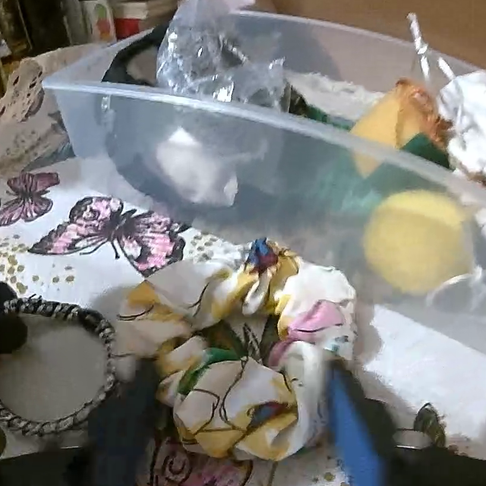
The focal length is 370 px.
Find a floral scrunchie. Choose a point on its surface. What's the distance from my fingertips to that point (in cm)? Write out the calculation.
Where the fingertips would meet: at (243, 380), depth ≈ 12.9 cm
Floral scrunchie: at (237, 340), depth ≈ 13.5 cm
Forward = object depth - fingertip depth = 13.5 - 12.9 = 0.6 cm
Right of the fingertips ≈ -0.2 cm
Down from the fingertips ≈ -1.4 cm
Total distance = √(forward² + right² + down²) = √(0.6² + (-0.2)² + (-1.4)²) = 1.5 cm
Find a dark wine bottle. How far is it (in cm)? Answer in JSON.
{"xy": [43, 31], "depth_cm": 23.2}
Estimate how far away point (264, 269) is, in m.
0.134
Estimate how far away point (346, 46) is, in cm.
20.4
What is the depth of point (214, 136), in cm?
12.4
